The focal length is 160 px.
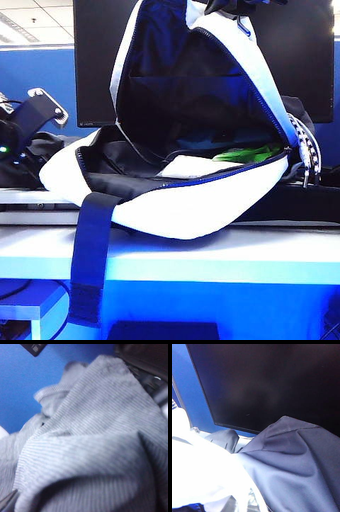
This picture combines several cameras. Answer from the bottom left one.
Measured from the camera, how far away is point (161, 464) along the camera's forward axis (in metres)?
0.101

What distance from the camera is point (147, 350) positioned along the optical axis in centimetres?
20.8

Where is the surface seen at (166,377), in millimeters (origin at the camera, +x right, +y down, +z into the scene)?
(86, -53, 162)

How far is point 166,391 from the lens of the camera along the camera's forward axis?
163 millimetres

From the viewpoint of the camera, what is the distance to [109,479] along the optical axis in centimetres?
8.0

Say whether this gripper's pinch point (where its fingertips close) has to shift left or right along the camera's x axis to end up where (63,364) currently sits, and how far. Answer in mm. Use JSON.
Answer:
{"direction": "left", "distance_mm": 44}

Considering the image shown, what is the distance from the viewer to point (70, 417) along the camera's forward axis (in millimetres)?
138

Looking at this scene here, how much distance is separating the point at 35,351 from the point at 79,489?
0.757 feet

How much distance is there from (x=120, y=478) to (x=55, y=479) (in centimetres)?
3.3

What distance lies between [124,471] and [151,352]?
182mm

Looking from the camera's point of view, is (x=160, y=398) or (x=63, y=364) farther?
(x=63, y=364)

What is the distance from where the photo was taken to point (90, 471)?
0.260 ft

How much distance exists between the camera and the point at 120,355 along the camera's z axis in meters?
0.253

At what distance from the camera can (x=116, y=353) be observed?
264 millimetres

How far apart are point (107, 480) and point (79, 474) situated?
1.5cm

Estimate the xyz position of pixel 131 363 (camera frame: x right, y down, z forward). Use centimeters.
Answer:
(6.8, -9.1, 22.2)

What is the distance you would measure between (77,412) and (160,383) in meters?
0.103

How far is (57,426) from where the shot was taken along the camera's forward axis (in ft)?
0.450

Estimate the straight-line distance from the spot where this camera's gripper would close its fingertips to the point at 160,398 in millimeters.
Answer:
131

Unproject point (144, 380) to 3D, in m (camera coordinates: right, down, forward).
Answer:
(0.075, -0.059, 0.194)

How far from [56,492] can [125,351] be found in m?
0.234
